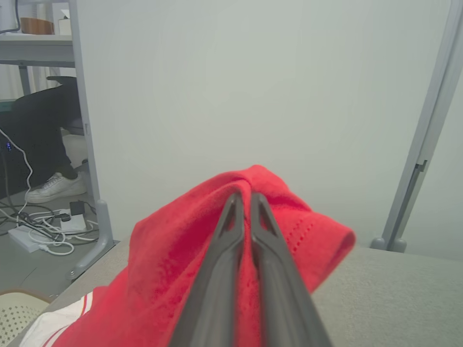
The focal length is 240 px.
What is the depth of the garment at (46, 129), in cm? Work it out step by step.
Real size ≈ 46.5 cm
Endpoints: (41, 91), (52, 174)
Size in pixels = √((52 - 41)² + (174 - 91)²) = 84 px
Depth = focal length × real size / size in pixels = 240 × 46.5 / 84 = 132.9 cm
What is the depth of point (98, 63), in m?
0.681
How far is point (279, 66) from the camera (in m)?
0.627
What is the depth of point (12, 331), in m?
0.561
